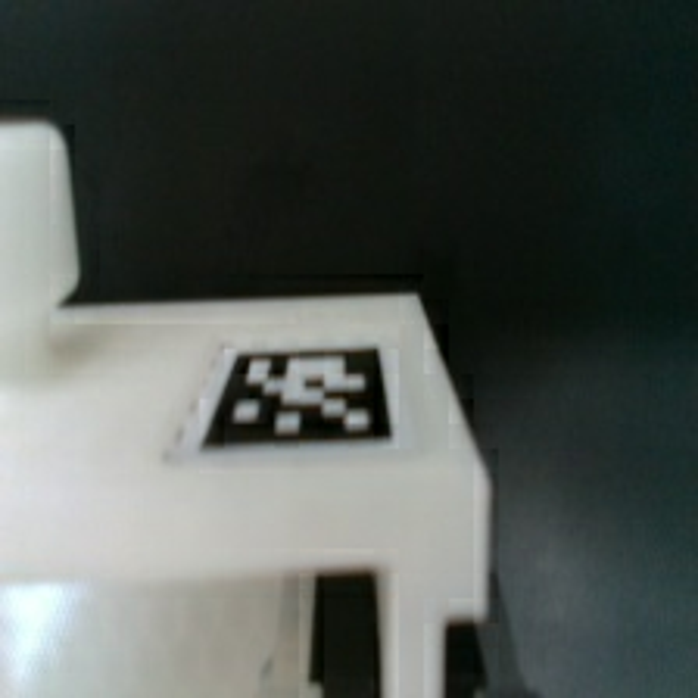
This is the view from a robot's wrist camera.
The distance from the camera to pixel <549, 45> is 8 cm.
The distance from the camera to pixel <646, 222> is 9 cm.
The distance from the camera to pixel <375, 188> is 9 cm.
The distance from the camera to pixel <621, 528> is 10 cm.
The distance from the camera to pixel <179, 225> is 9 cm.
